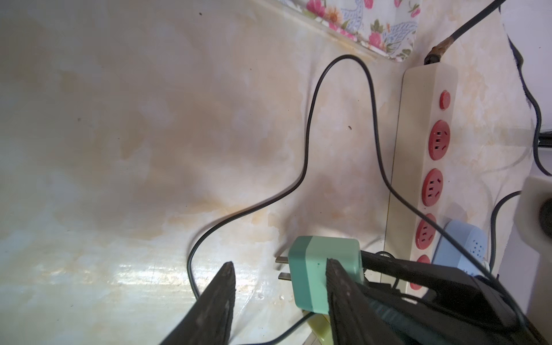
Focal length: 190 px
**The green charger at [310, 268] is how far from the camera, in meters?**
0.124 meters

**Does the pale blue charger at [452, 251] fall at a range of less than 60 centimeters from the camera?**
Yes

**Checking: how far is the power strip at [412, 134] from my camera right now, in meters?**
0.190 meters

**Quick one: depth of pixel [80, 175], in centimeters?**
8.9 centimeters

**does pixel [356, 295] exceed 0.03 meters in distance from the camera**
Yes

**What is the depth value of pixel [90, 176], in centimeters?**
9.1 centimeters

